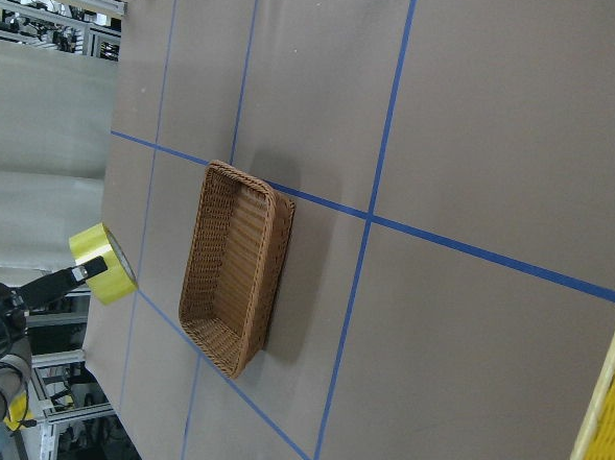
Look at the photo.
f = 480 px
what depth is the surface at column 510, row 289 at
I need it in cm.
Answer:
50.9 centimetres
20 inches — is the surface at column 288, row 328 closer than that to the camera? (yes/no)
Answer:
no
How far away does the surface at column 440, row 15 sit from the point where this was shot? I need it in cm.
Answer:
58.5 centimetres
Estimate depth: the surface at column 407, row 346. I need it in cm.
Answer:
61.3 centimetres
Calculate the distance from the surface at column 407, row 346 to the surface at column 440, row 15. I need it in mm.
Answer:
413 millimetres
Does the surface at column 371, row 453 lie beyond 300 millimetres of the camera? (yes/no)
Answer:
yes
